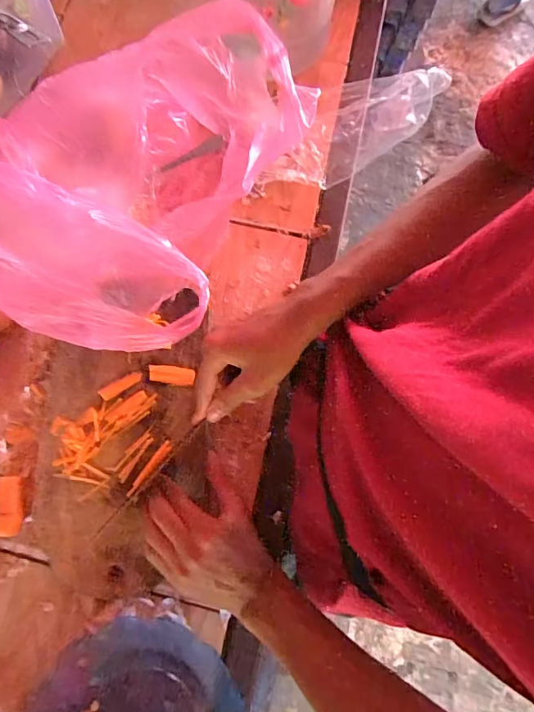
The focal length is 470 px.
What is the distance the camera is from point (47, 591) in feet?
1.528

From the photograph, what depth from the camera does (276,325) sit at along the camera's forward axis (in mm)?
392

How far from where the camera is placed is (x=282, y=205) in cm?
55.2

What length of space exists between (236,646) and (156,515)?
147 millimetres

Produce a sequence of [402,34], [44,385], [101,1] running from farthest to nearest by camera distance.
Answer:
[402,34] → [101,1] → [44,385]

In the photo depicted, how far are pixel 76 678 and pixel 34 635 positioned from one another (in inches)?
2.34

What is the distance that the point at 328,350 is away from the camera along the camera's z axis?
398 millimetres

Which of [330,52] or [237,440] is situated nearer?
[237,440]

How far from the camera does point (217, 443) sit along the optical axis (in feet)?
1.616

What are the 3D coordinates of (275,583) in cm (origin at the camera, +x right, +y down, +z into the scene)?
(0.6, 19.4, 42.7)

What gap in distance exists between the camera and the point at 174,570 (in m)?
0.414

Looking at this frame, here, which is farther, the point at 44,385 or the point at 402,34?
the point at 402,34

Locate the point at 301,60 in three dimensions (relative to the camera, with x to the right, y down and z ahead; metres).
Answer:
(0.044, -0.379, 0.569)

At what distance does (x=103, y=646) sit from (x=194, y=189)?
1.557ft

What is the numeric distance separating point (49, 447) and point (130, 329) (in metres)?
0.179

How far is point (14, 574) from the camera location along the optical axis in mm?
466

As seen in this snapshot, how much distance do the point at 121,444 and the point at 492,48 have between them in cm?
213.5

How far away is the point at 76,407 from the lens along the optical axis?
0.485 meters

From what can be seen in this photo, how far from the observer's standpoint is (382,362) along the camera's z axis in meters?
0.309

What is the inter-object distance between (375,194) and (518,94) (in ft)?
4.370

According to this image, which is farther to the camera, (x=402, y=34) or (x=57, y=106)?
(x=402, y=34)

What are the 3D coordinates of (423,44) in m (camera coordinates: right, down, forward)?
(0.594, -1.192, 1.715)

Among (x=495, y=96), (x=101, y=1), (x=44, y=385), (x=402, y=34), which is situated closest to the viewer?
(x=495, y=96)
